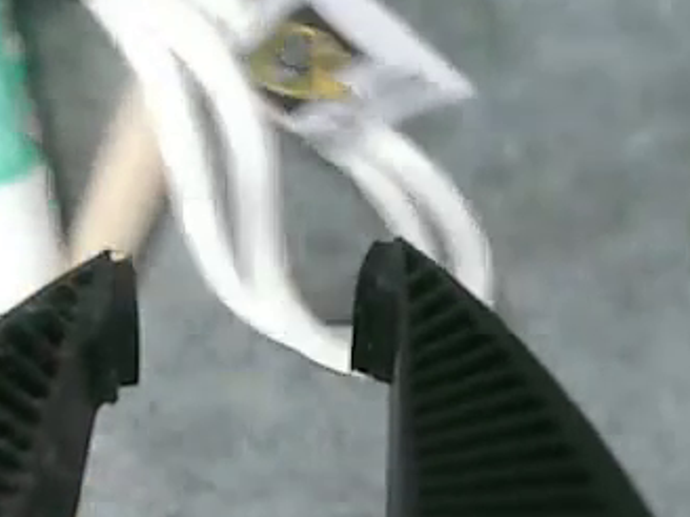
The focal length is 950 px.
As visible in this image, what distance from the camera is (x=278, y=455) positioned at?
18.1 cm

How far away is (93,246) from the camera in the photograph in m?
0.150

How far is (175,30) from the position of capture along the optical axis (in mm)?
133

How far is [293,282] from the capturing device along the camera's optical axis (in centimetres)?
16.4

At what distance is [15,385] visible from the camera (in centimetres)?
10.4

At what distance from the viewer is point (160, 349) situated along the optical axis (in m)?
0.169

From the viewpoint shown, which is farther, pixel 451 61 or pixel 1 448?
pixel 451 61

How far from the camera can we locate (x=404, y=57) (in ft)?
0.445

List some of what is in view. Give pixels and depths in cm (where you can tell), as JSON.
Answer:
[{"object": "small tag", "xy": [333, 64], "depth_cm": 13.7}, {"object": "looped white cord", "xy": [217, 190]}]

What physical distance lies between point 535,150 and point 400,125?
0.071ft

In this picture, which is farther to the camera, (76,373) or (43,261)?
(43,261)

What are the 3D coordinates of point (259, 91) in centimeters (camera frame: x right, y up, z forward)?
(-1.2, 2.5, 14.0)

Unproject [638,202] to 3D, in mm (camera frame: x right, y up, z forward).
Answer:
(46, 9, 162)

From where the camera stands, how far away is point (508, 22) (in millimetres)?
146

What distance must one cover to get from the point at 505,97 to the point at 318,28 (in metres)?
0.034

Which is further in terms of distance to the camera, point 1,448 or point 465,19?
point 465,19

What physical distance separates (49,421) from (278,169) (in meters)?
0.066

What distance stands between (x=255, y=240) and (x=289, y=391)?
0.117 feet
